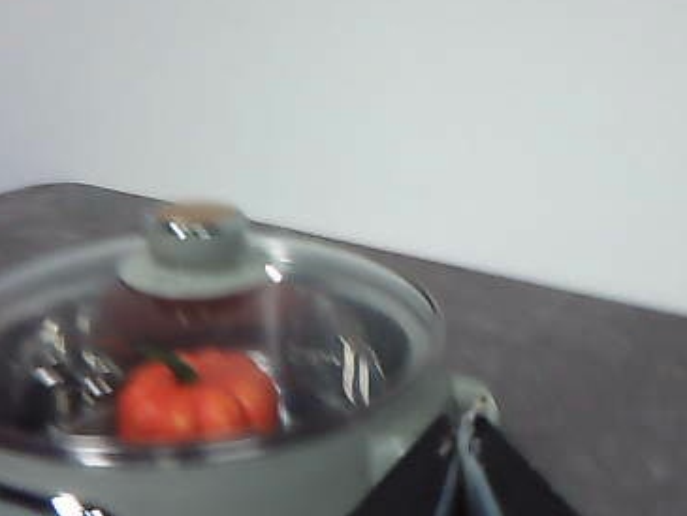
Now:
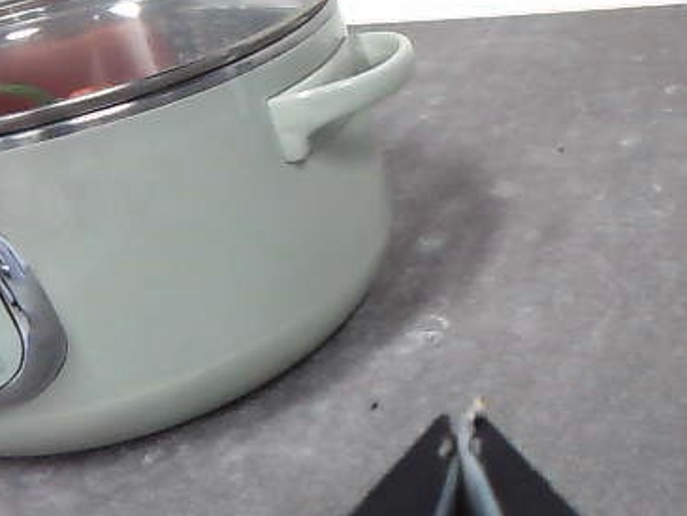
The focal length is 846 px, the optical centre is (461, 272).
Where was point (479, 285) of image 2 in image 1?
out of view
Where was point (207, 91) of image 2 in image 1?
[326, 439]
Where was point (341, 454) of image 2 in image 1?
out of view
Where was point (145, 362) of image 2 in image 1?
out of view
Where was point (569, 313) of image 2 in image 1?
out of view
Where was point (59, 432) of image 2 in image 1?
out of view
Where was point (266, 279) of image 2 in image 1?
out of view
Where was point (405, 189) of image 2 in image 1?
hidden
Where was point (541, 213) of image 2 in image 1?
out of view
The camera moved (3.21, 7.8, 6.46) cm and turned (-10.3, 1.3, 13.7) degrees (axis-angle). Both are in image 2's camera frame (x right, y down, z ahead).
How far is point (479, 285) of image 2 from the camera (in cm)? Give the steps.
In image 1: out of view, so can't triangulate
Estimated depth ≈ 40.4 cm
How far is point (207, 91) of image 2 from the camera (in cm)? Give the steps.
In image 1: (326, 439)
Lens distortion: small
Corrected for the turn = (326, 439) rotated by (10.3, -1.3, -13.7) degrees = (334, 315)
Parallax in y = 315 - 91 = 224 px
Pixels from centre = 315 - 272 = 43 px
Depth = (focal length * move down - pixels from centre * move ahead) / parallax = (846 * 7.8 - 43 * 6.46) / 224 = (6598.8 - 277.78) / 224 = 6321.02 / 224 = 28.2 cm
